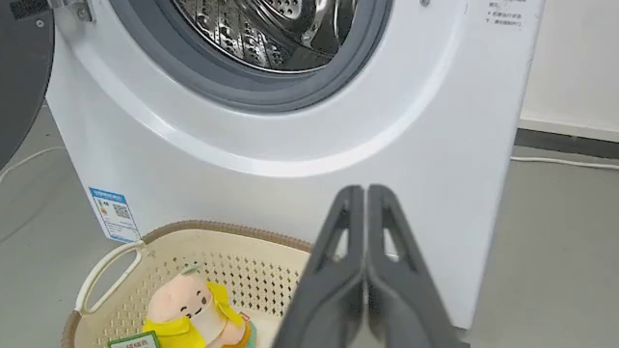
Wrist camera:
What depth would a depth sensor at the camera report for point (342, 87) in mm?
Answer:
About 512 millimeters
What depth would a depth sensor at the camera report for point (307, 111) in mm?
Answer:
About 543 millimeters
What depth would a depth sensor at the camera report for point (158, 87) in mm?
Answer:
About 611 millimeters
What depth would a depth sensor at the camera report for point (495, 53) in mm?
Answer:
About 402 millimeters
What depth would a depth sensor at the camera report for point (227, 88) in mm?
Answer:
About 576 millimeters
